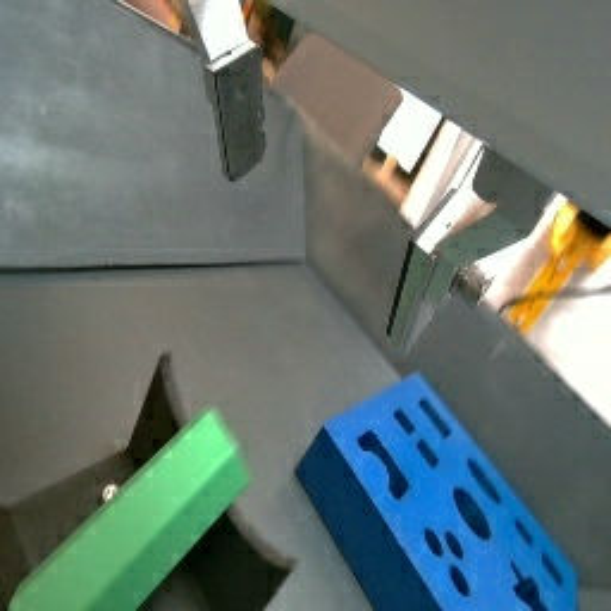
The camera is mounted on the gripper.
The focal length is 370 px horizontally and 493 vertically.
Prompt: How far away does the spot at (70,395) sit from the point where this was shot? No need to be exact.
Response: Depth: 26 cm.

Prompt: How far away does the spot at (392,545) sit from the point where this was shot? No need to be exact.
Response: Depth: 28 cm.

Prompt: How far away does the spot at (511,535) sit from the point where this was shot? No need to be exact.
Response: Depth: 37 cm.

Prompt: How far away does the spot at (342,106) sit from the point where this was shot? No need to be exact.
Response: Depth: 100 cm.

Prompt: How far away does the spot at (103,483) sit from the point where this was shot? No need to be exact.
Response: Depth: 23 cm.

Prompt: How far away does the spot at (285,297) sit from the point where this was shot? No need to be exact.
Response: Depth: 53 cm.

